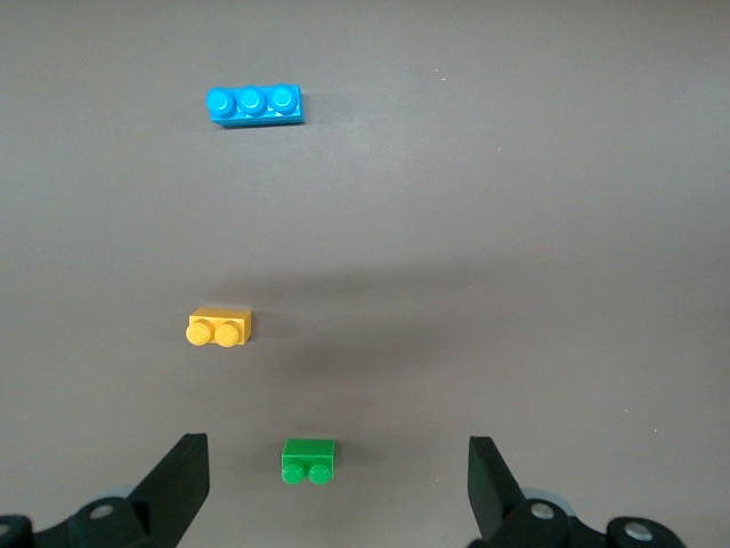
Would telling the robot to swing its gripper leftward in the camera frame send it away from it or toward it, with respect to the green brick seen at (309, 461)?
toward it
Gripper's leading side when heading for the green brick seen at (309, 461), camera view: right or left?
left
